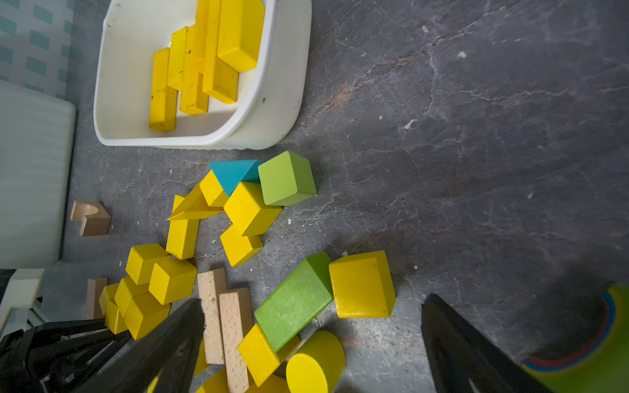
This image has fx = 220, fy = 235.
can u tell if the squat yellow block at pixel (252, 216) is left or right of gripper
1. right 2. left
2
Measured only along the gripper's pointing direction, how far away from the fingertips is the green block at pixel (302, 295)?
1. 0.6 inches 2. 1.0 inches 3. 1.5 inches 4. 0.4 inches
3
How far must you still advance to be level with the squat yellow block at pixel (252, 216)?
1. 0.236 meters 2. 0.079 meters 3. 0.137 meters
2
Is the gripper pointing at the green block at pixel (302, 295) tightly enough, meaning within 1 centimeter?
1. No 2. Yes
1
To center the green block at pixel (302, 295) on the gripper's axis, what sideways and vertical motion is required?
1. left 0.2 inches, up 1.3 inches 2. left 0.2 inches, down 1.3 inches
2
